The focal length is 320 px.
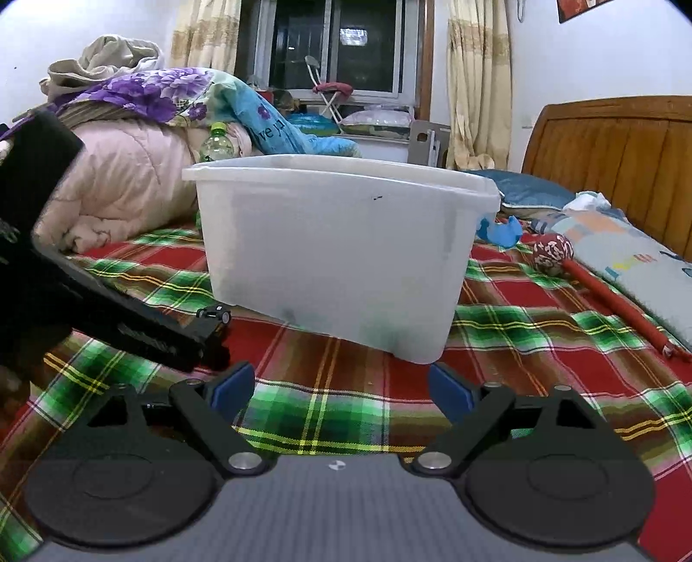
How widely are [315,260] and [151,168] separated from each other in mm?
454

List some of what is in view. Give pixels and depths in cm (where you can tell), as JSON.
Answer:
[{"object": "red ball-ended stick", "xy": [605, 294], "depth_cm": 35.6}, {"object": "wooden headboard", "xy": [605, 142]}, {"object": "blue toy", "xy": [497, 231]}, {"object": "pink quilt", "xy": [121, 194], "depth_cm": 46.3}, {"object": "container", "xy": [337, 250], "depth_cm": 23.4}]

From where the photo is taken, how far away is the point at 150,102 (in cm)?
47.1

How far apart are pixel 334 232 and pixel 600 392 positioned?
0.258 metres

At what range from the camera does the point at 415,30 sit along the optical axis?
6.925 ft

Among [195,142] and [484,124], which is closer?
[195,142]

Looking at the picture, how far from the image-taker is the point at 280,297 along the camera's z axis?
0.280 meters

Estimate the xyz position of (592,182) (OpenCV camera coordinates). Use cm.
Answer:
(93.0, -40.1, 88.0)

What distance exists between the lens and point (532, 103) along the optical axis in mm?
1456

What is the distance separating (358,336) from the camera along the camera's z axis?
26.2cm

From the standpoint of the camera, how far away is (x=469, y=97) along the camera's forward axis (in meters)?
1.715

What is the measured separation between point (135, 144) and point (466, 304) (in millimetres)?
600

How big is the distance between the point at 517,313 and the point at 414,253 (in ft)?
0.656

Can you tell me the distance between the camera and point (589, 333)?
0.291 meters

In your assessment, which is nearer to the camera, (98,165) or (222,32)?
(98,165)

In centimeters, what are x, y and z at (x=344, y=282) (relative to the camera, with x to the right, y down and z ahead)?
(0.2, -0.6, 24.5)

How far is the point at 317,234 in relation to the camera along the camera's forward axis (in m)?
0.234

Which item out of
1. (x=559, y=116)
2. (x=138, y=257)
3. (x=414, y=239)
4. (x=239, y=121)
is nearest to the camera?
(x=414, y=239)
